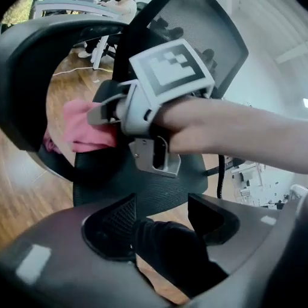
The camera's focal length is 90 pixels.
1. What depth does the camera see the seat located at 129,180 at in centimetres?
Close to 20.2 cm.
2. Is the surface at 190,186 farther from the camera than the surface at 144,167?
Yep
3. Along the viewing direction, how far away is the surface at 198,182 in centimetres?
Roughly 31.8 cm from the viewpoint.
4. how far away is the surface at 199,114 from the camera in this shot
Use centimetres.
Depth: 9.0 cm.
5. I need the actual distance from the surface at 190,186 to the seat located at 129,180, not the on-screen one. Use centimetres.
About 20.9 cm.
